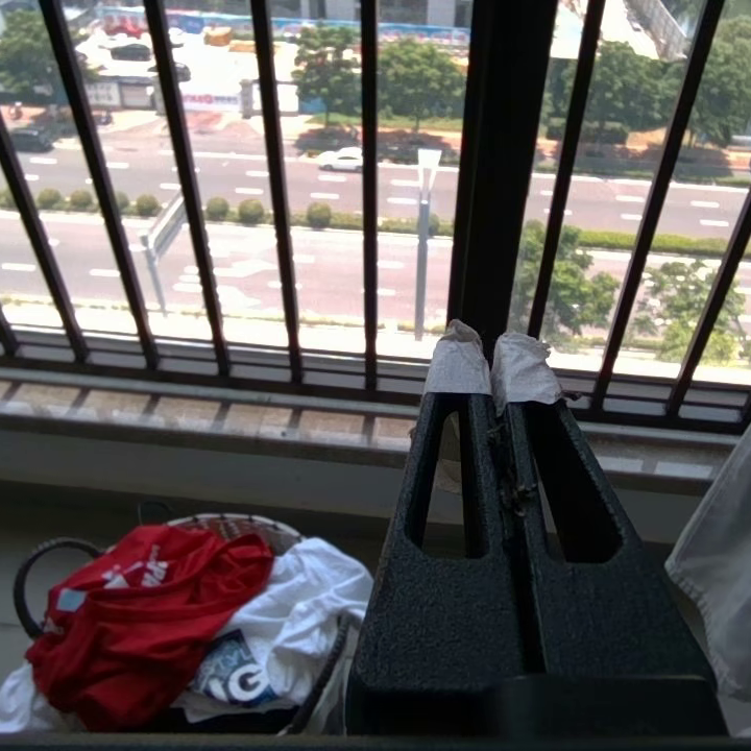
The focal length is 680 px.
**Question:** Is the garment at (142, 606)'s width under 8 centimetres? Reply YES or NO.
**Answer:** NO

